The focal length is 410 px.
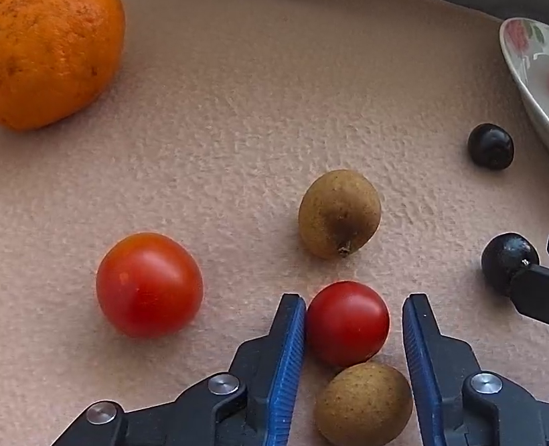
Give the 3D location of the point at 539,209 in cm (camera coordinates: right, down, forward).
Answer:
(13.0, -0.6, 17.3)

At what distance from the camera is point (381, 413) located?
99mm

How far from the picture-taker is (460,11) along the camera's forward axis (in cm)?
23.7

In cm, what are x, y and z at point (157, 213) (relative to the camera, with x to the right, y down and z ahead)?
(-4.1, -0.3, 14.0)

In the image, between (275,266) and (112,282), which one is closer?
(112,282)

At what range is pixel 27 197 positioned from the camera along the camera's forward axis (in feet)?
0.432

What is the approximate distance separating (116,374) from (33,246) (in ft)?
0.171

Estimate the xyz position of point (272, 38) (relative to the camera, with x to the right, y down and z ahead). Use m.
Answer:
(-0.004, -0.095, 0.199)

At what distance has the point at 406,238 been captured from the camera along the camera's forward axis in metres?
0.152

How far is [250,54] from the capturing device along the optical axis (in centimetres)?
18.9

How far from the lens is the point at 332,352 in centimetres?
11.4

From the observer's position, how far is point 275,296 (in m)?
0.132

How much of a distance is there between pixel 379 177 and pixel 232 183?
0.198 feet

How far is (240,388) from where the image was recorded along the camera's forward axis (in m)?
0.083

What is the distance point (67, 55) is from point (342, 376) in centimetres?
13.5

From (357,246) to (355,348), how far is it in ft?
0.120

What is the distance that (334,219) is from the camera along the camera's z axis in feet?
0.417

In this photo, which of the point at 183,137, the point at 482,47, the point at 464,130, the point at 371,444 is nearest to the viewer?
the point at 371,444

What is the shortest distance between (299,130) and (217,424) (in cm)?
12.5

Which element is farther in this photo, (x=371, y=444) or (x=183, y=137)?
(x=183, y=137)

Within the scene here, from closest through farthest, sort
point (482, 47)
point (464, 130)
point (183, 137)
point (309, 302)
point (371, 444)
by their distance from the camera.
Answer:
point (371, 444), point (309, 302), point (183, 137), point (464, 130), point (482, 47)
